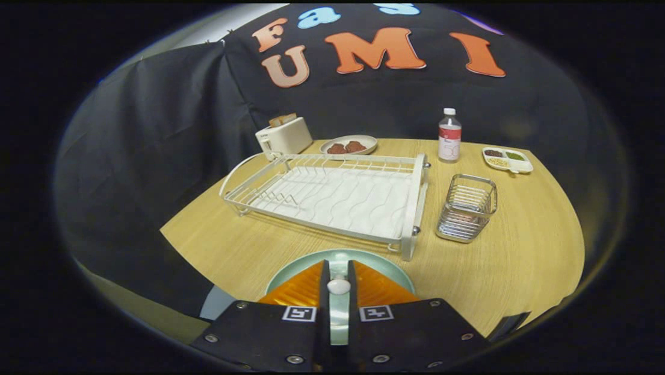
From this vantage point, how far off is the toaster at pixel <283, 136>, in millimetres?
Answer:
Roughly 648 millimetres.
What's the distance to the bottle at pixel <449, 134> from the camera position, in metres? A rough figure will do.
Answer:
Roughly 0.42 metres from the viewpoint.
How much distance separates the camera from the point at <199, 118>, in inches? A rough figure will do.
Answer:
I'd estimate 33 inches.
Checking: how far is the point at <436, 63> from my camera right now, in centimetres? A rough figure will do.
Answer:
The point at <436, 63> sits about 46 centimetres away.
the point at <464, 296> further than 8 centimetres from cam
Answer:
yep
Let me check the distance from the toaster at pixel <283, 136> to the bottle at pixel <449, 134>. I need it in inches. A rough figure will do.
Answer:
About 20 inches apart.
